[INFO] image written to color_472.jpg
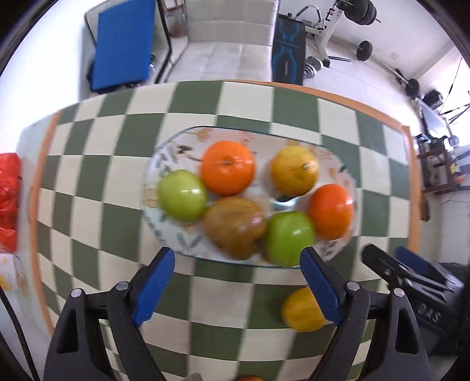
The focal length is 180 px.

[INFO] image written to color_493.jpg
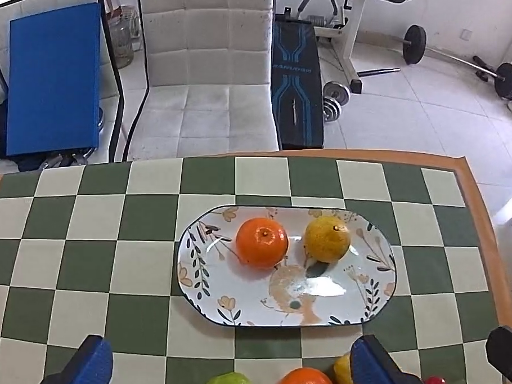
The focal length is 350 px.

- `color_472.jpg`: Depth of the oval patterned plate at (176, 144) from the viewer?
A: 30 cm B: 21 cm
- B
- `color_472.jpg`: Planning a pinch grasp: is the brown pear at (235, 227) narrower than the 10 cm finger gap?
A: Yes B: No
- A
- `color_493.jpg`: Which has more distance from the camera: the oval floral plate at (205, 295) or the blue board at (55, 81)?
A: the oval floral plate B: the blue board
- B
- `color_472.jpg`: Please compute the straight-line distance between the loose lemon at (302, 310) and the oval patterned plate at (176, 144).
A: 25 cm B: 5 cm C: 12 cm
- A
